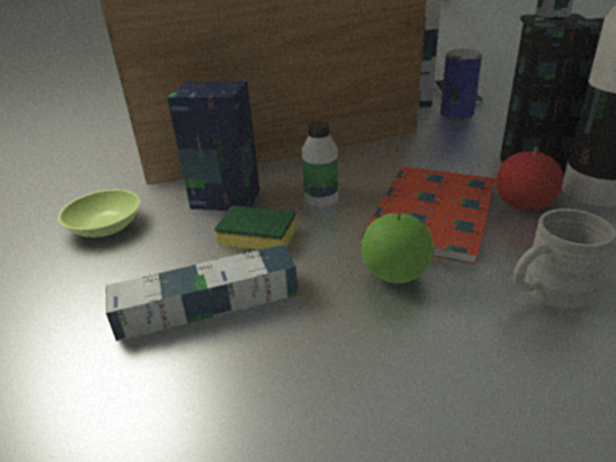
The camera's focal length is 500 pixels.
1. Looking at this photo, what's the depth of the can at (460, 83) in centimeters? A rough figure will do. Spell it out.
Ninety-four centimetres
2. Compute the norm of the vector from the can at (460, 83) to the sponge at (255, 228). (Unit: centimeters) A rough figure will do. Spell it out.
Fifty-four centimetres
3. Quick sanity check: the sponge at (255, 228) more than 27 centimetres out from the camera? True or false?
True
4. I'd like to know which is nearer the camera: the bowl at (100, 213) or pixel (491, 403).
Pixel (491, 403)
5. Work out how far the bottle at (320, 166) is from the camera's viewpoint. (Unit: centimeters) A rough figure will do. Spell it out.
Sixty-nine centimetres
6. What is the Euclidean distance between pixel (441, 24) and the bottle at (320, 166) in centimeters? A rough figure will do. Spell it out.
One hundred twenty-seven centimetres
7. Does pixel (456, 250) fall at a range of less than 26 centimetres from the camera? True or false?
False
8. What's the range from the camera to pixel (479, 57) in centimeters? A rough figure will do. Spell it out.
Ninety-two centimetres
